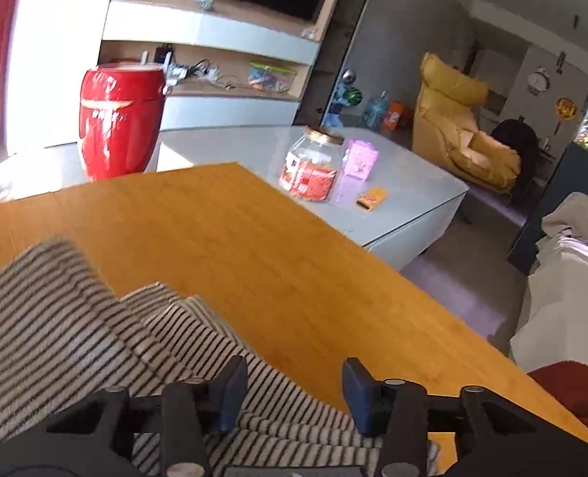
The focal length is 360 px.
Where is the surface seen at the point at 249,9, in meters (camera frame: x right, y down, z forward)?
(-0.297, -1.569, 2.112)

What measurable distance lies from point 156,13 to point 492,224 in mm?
2691

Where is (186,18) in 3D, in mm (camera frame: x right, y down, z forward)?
(-615, -1312, 1799)

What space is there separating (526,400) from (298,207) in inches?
13.44

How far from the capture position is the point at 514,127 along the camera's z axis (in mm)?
3014

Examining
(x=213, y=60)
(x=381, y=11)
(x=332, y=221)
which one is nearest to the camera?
(x=332, y=221)

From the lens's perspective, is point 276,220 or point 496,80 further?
point 496,80

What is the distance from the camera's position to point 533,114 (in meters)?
4.508

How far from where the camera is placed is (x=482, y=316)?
4.520ft

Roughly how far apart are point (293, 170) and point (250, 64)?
86.06 inches

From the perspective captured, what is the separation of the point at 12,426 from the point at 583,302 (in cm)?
116.3

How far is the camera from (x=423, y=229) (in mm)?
1086

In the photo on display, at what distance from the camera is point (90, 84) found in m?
0.807

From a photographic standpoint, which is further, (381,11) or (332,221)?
(381,11)

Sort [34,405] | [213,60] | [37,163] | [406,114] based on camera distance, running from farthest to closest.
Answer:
[406,114] → [213,60] → [37,163] → [34,405]

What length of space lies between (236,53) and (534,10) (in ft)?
13.762

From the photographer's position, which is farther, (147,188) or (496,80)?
(496,80)

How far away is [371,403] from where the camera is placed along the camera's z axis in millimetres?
96

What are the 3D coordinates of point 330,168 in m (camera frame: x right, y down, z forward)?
(0.075, -0.145, 0.740)

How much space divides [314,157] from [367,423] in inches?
26.56

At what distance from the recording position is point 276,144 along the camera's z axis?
1054 mm

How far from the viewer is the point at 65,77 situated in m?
1.435

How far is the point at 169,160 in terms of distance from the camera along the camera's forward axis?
0.841 m
